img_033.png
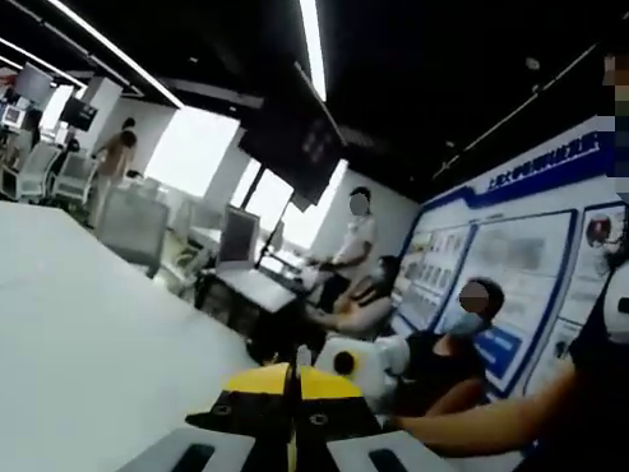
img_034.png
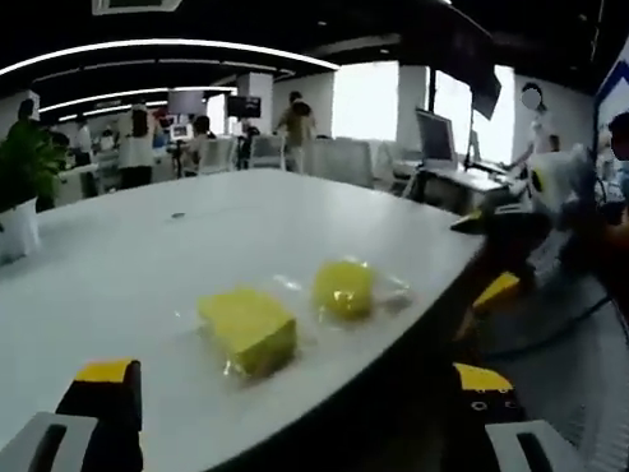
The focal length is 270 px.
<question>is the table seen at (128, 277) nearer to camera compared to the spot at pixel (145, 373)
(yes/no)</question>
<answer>no</answer>
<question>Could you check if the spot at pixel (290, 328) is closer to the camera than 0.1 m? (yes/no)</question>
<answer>no</answer>
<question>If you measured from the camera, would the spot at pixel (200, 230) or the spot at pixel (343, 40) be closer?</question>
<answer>The spot at pixel (200, 230) is in front.</answer>
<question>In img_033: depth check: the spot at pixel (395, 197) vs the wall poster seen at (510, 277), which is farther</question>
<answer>The spot at pixel (395, 197), by depth.</answer>
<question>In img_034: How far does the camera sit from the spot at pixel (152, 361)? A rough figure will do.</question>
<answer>It's 0.2 m away.</answer>
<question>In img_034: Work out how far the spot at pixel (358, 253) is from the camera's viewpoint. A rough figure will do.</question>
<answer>The spot at pixel (358, 253) sits about 0.5 m away.</answer>
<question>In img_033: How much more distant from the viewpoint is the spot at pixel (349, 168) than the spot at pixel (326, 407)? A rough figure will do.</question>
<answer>I'd say 4.7 m.</answer>
